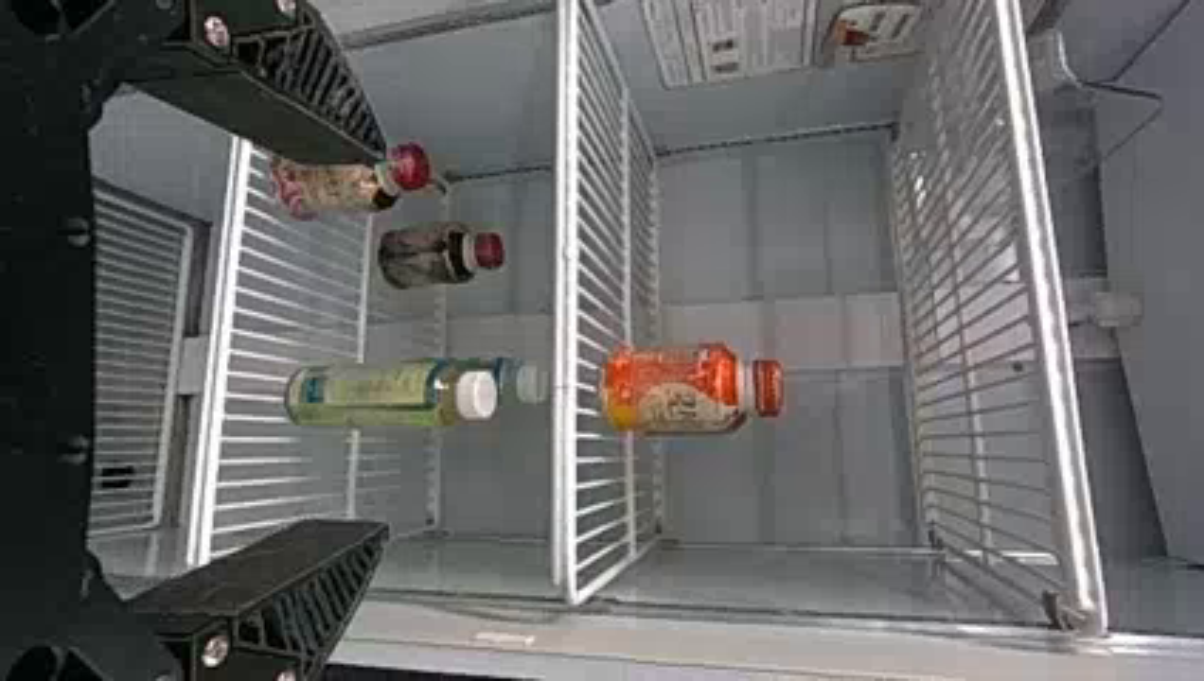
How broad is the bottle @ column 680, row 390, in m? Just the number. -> 0.062
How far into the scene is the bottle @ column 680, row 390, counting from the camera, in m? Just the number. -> 0.443
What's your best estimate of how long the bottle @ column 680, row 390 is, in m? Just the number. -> 0.130
